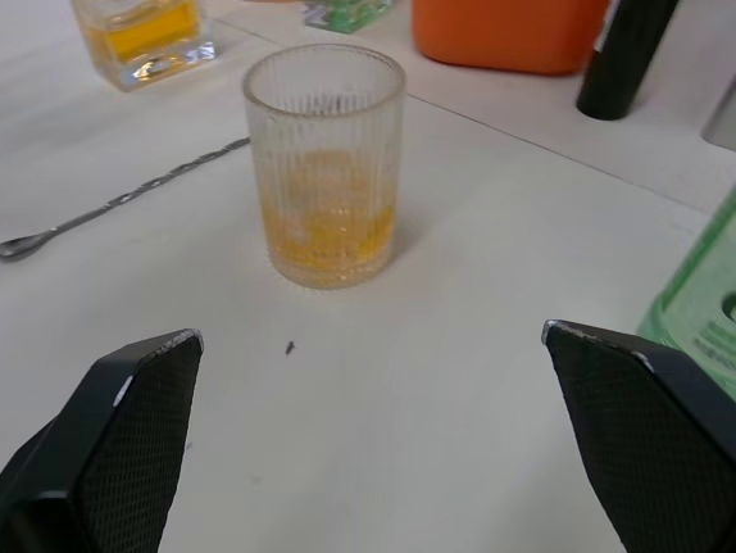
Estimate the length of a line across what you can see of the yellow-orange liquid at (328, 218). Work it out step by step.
Actual span ≈ 6.3 cm
Endpoints: (264, 218), (394, 218)
Span in pixels = 394 - 264 = 130 px
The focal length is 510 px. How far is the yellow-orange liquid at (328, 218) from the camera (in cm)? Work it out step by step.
Depth = focal length * actual span / span in pixels = 510 * 6.3 / 130 = 24.7 cm
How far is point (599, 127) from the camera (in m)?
0.35
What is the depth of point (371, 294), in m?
0.25
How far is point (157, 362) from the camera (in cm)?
7.9
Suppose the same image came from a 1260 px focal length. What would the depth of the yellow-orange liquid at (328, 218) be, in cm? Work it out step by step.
Depth = focal length * actual span / span in pixels = 1260 * 6.3 / 130 = 61.1 cm
